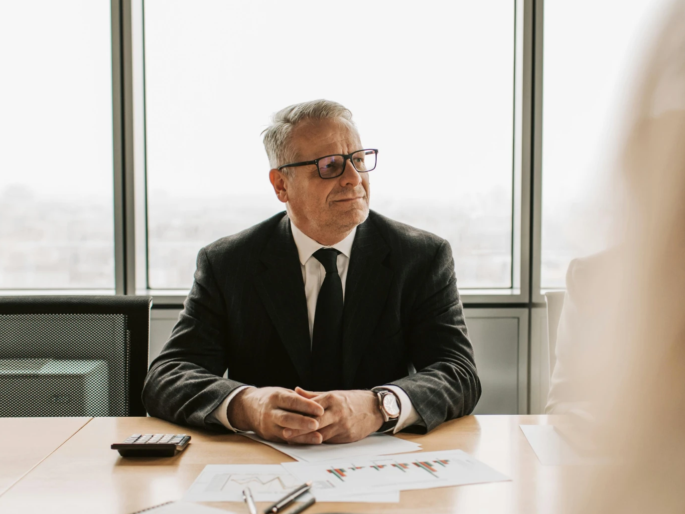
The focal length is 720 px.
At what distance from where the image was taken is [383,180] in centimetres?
310

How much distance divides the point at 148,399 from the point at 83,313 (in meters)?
0.35

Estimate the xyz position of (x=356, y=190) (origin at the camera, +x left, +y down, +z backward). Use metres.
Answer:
(-0.04, -0.19, -2.06)

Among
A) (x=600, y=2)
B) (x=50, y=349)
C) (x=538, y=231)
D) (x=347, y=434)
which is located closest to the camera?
(x=347, y=434)

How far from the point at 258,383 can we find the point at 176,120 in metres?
1.56

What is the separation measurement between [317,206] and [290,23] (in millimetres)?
1348

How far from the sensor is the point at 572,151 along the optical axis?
241 centimetres

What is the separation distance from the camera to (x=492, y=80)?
3.05 metres

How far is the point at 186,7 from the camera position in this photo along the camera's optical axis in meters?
3.18

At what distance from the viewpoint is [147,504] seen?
46.2 inches

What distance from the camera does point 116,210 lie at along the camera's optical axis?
316 centimetres

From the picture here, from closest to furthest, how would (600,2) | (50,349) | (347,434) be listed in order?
(347,434)
(50,349)
(600,2)

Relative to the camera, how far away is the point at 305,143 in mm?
2096

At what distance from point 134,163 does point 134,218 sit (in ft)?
0.74

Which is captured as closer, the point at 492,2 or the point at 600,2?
the point at 600,2

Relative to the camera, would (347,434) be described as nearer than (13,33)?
Yes

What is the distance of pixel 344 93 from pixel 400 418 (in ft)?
6.12

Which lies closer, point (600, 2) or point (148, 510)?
point (148, 510)

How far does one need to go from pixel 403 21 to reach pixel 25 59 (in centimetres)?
160

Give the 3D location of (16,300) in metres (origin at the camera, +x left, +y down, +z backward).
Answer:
(0.84, 0.12, -2.00)

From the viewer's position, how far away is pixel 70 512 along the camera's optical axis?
45.4 inches

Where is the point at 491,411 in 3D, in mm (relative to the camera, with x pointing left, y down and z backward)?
(-628, 650, -2984)

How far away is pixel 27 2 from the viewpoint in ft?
10.7
